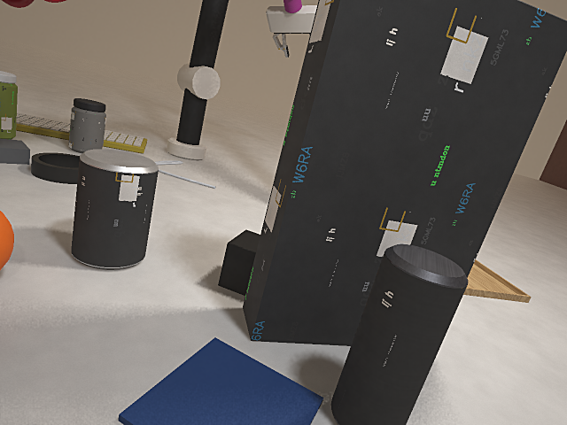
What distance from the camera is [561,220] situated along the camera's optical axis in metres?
1.63

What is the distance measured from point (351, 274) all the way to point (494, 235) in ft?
2.75

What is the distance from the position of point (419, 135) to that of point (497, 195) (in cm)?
10.4

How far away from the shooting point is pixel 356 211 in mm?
313

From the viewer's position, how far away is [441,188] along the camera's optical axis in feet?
1.07

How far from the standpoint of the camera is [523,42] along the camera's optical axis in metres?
0.30

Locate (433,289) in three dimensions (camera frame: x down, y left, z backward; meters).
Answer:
(0.044, -0.087, -0.219)

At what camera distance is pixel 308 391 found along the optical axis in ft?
0.94

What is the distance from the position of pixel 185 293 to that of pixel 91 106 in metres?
0.54

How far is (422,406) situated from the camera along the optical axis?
0.31 metres

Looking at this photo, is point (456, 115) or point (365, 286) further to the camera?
point (365, 286)

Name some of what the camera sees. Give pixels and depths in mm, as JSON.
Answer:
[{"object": "tile", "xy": [223, 394], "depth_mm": 264}, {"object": "can", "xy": [398, 336], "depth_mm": 231}]

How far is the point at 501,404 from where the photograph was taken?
0.34m

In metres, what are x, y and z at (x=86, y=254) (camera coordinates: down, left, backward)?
(0.042, 0.196, -0.375)

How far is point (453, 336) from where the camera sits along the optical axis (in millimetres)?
433

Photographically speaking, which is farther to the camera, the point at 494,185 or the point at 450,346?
the point at 450,346

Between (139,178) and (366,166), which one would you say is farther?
(139,178)

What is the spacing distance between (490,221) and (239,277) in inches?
9.89
